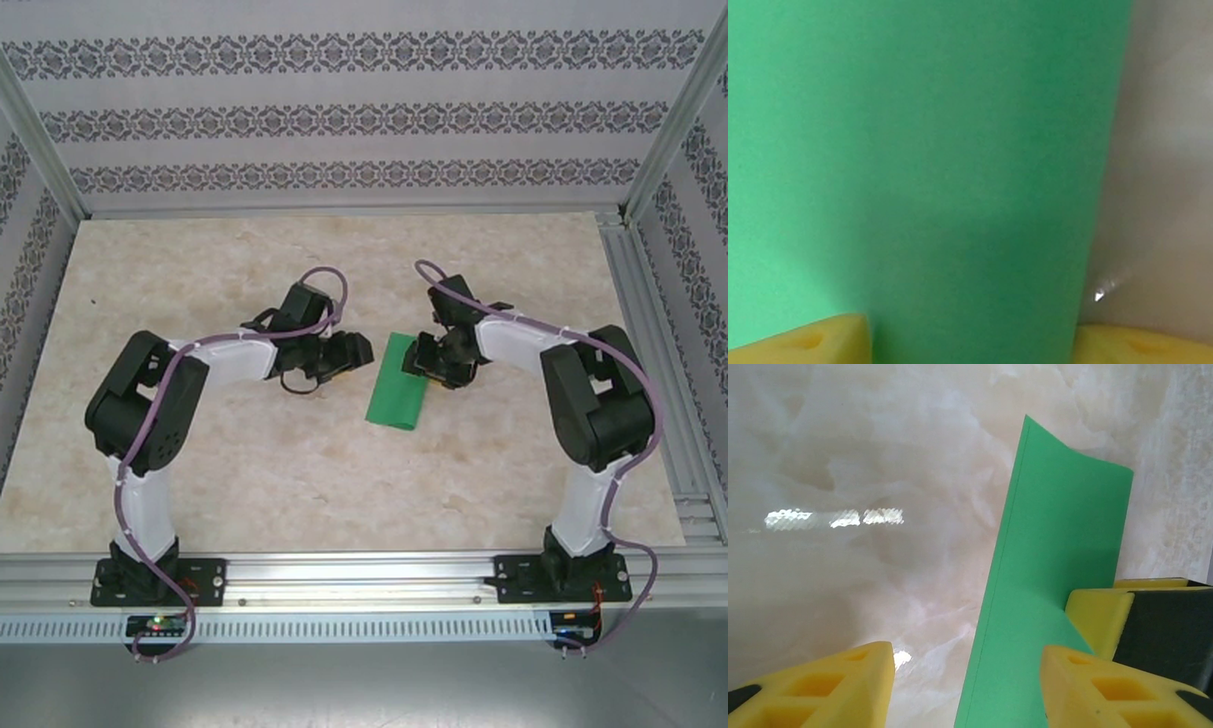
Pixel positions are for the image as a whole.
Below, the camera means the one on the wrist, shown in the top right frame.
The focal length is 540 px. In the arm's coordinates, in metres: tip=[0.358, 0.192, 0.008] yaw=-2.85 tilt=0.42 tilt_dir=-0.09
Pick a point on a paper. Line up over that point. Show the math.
Paper: pixel (895, 75)
Going straight down, the gripper lands at: (980, 338)
Error right in the picture ≈ -0.012 m
Error up in the picture ≈ 0.045 m
Picture right, in the arm's axes = (cos(yaw), sin(yaw)) = (cos(-2.85), sin(-2.85)) = (-0.958, -0.287)
Picture up, in the arm's axes = (-sin(yaw), cos(yaw)) = (0.287, -0.958)
Move = error right × picture right + error up × picture up = -0.012 × (-0.958, -0.287) + 0.045 × (0.287, -0.958) = (0.024, -0.040) m
Target = tip + move = (0.358, 0.192) + (0.024, -0.040) = (0.382, 0.152) m
Distance to move = √(0.024² + (-0.040)²) = 0.047 m
Lined up before the move (within 0.02 m)? 0.047 ≥ 0.02, so no
